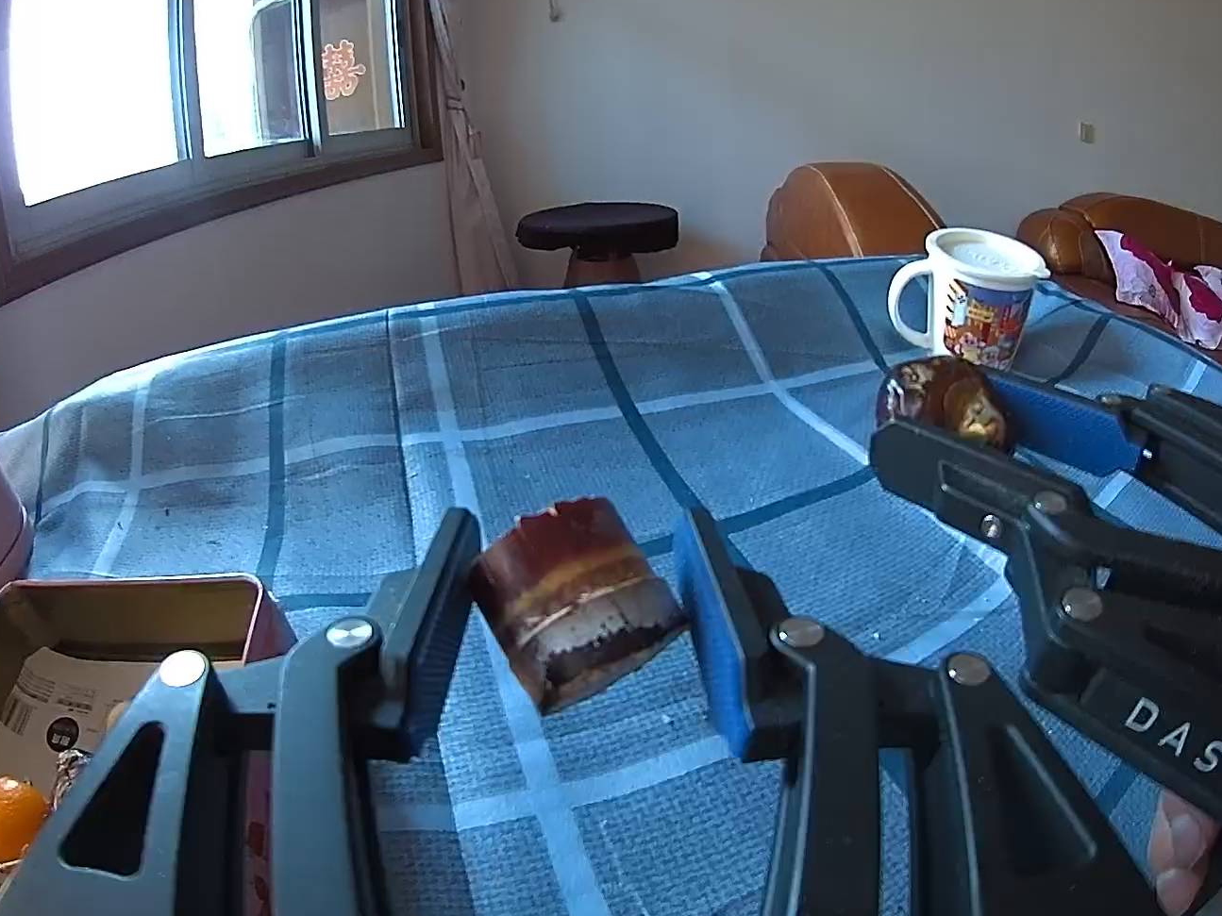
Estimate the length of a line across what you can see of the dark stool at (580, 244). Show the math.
Actual span ≈ 55.8 cm
Edges: (524, 248), (679, 239)
Span in pixels = √((679 − 524)² + (248 − 239)²) = 155 px
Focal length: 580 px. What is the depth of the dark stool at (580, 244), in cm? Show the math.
Depth = focal length × actual span ÷ span in pixels = 580 × 55.8 ÷ 155 = 208.8 cm
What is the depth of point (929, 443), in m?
0.106
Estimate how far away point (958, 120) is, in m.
1.890
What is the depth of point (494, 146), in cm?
241.9
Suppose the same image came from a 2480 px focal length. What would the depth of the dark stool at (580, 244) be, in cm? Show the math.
Depth = focal length × actual span ÷ span in pixels = 2480 × 55.8 ÷ 155 = 892.8 cm
